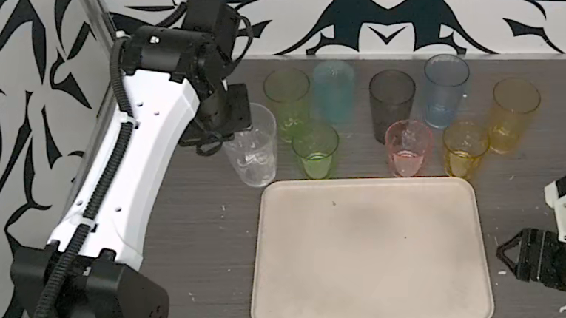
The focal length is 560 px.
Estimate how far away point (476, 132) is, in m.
1.02
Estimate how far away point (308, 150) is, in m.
1.08
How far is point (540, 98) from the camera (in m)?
0.99
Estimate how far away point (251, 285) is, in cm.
89.8
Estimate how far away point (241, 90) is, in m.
0.74
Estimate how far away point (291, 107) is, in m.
1.04
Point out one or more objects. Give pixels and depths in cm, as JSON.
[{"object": "tall green plastic cup", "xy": [288, 90], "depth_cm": 100.1}, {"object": "dark grey plastic cup", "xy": [391, 92], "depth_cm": 101.5}, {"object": "beige plastic tray", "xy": [369, 253], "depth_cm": 94.1}, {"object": "tall blue plastic cup", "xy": [445, 74], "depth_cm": 104.3}, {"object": "teal plastic cup", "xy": [333, 80], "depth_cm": 110.5}, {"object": "tall yellow plastic cup", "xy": [514, 100], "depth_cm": 98.9}]
